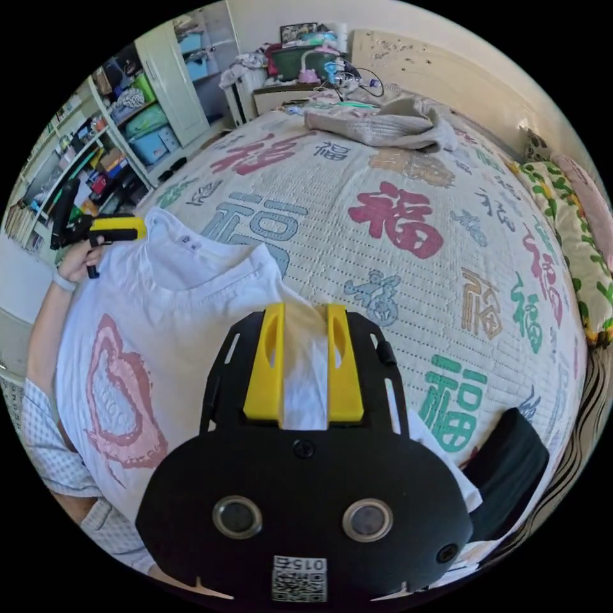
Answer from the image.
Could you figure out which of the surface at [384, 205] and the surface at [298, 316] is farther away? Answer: The surface at [384, 205].
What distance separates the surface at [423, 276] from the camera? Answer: 0.153 m.
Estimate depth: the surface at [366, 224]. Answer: 0.177 m.
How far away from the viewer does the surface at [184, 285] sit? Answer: 0.166 m.
